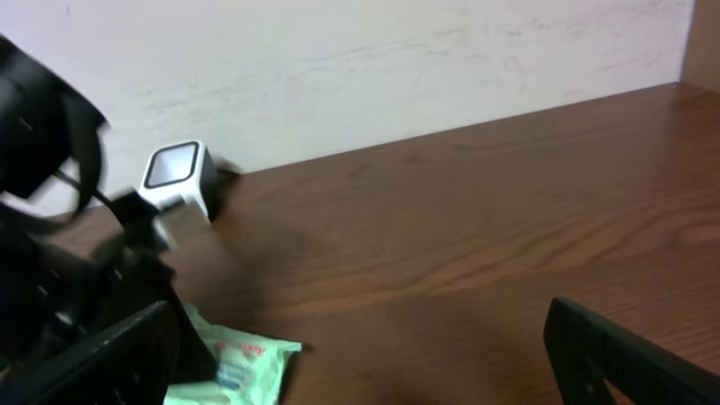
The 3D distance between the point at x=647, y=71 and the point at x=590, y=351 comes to 70.7 centimetres.
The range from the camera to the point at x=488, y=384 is 24.4 centimetres.
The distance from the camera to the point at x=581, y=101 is 60.6 centimetres.
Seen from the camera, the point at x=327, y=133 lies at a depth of 60.0 centimetres.
